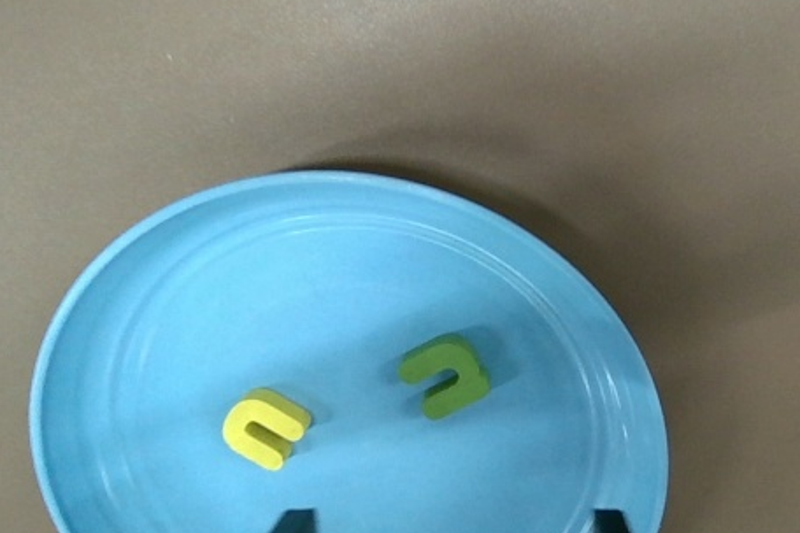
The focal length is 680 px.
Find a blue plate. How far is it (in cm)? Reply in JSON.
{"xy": [141, 381], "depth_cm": 21.8}
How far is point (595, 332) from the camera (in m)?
0.198
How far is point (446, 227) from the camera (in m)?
0.193
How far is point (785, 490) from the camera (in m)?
0.238
